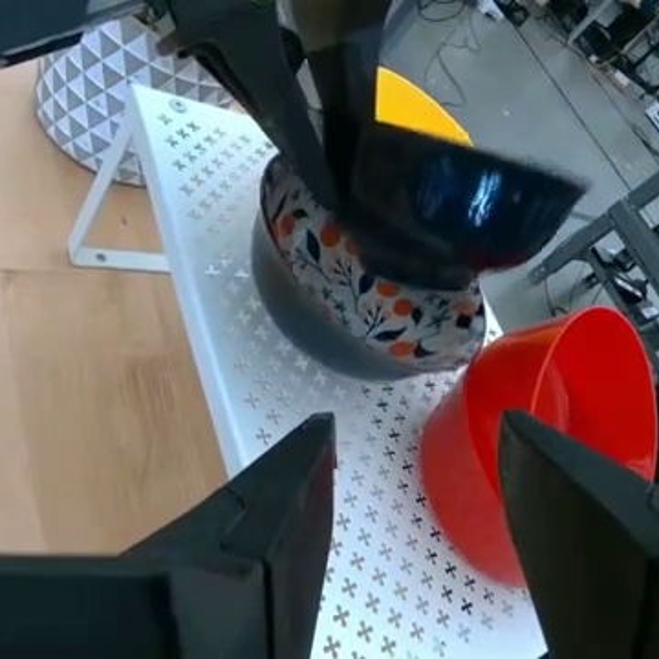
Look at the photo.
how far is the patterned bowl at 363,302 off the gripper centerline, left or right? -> 0.8 cm to the left
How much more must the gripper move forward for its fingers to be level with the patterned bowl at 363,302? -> About 10.6 cm
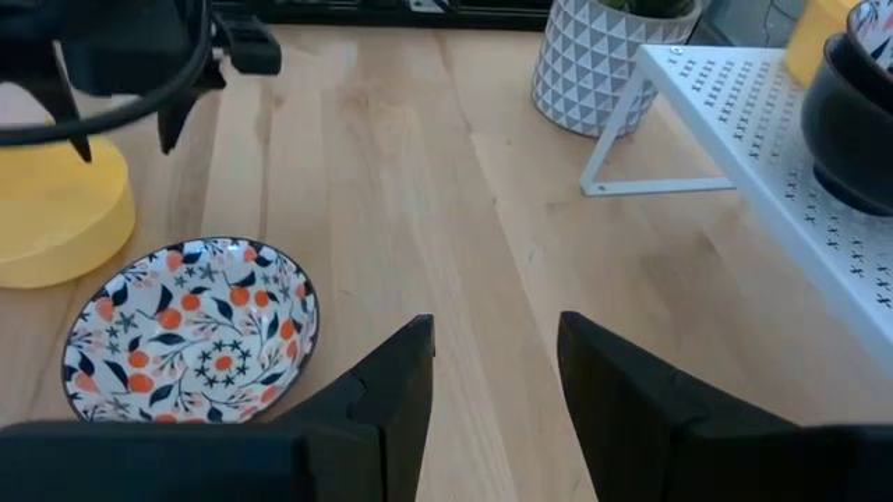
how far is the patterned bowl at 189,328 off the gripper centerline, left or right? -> 17.0 cm to the left
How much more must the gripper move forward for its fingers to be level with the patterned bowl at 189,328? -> About 14.5 cm
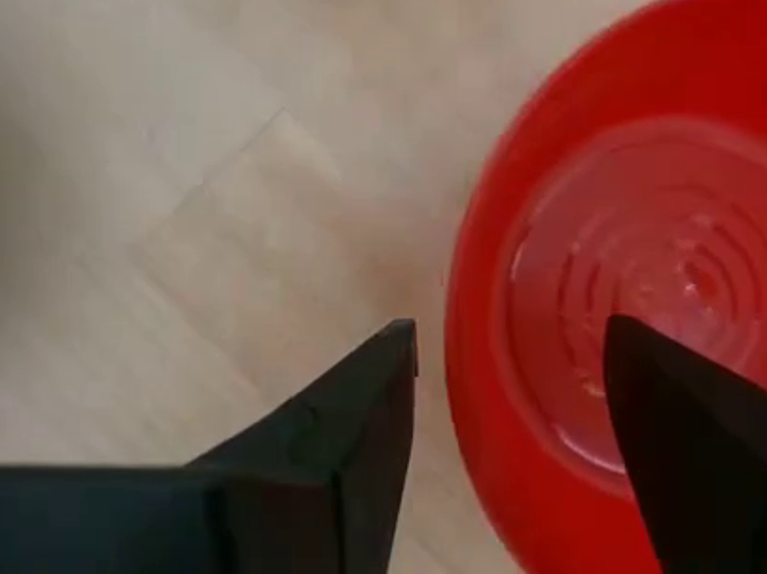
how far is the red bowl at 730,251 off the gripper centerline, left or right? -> 5.3 cm to the right
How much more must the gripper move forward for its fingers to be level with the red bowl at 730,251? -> About 3.3 cm
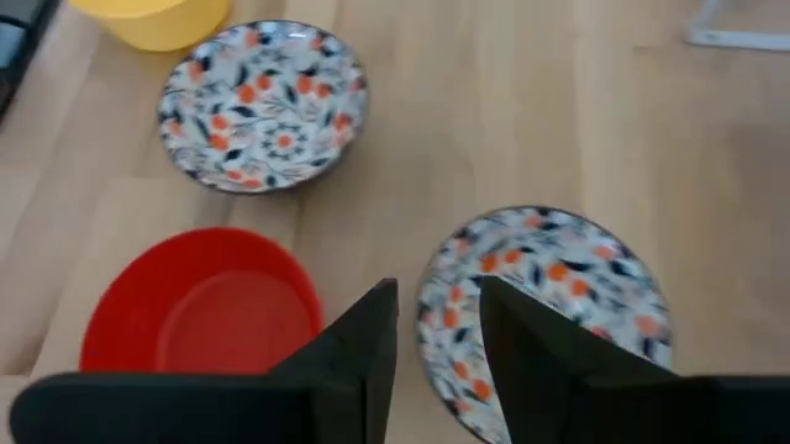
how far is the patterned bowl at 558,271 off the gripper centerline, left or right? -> 8.1 cm to the right
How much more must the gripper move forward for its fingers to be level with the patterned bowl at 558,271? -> About 11.0 cm
